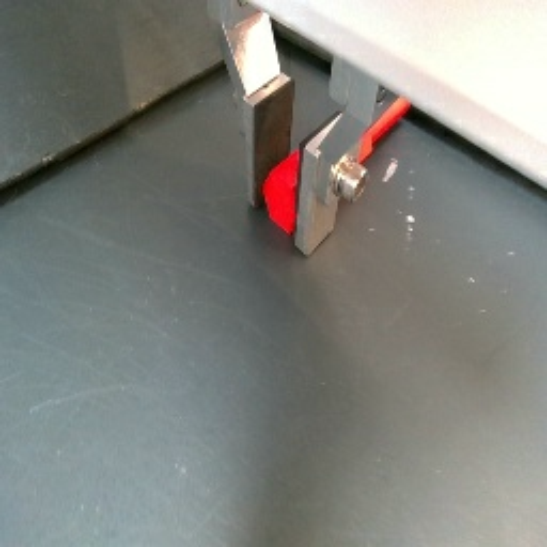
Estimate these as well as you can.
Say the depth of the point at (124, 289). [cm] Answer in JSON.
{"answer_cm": 13.1}
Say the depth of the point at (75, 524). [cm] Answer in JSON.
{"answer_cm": 9.1}
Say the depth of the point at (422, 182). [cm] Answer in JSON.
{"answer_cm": 16.9}
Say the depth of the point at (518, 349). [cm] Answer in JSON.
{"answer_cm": 12.3}
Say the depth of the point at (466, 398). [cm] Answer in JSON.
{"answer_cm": 11.3}
